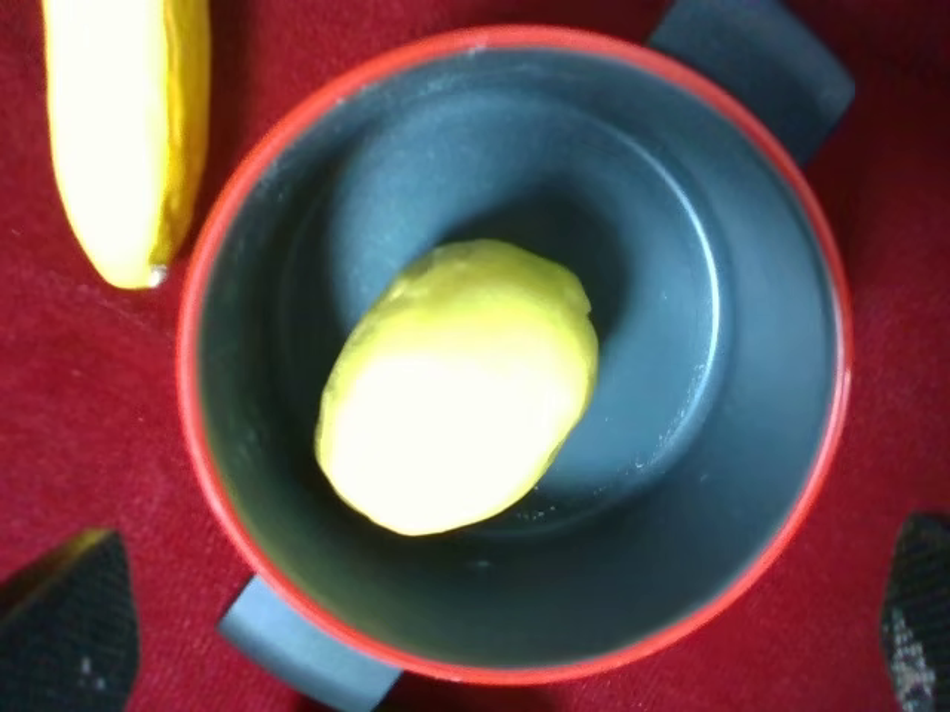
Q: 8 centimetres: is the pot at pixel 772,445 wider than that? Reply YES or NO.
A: YES
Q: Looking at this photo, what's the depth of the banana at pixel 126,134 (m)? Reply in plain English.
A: The banana at pixel 126,134 lies at roughly 0.235 metres from the camera.
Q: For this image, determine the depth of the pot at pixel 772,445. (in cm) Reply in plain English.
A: The pot at pixel 772,445 is at a depth of 22.6 centimetres.
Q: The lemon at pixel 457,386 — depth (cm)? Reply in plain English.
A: The range from the camera to the lemon at pixel 457,386 is 20.6 centimetres.
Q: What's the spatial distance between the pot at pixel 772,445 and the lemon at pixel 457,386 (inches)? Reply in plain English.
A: The segment joining the pot at pixel 772,445 and the lemon at pixel 457,386 has a length of 3.2 inches.
